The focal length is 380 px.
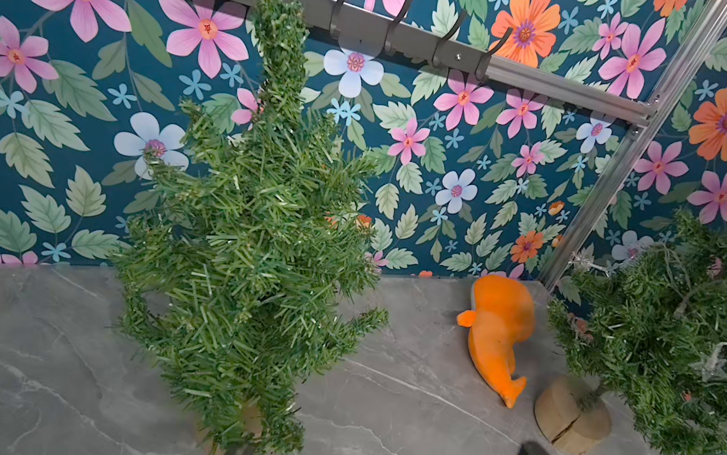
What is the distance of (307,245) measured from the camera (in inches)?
10.42

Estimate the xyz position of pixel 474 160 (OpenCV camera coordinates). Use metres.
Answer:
(0.206, -0.114, 0.689)

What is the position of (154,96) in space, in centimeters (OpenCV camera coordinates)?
(-26.5, -15.5, 51.4)

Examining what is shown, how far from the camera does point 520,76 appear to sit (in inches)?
23.35

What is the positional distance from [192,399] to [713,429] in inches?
20.09

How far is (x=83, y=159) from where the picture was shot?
0.532m

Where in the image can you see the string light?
(713, 366)

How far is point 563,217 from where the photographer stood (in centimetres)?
83.4

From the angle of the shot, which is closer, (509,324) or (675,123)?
(509,324)

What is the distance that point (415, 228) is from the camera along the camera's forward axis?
0.739m

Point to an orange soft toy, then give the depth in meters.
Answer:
[499,332], 0.601 meters

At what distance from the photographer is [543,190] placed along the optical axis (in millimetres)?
773

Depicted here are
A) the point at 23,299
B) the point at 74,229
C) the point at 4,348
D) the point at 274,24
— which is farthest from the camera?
the point at 74,229

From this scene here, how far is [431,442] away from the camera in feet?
1.591

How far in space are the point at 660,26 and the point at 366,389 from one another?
0.741 m

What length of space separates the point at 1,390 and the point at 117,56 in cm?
36.7

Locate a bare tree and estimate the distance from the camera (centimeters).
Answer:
[250, 256], 25.4 centimeters

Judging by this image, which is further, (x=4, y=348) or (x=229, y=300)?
(x=4, y=348)

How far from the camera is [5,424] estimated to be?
0.395 metres

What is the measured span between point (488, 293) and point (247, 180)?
0.517m
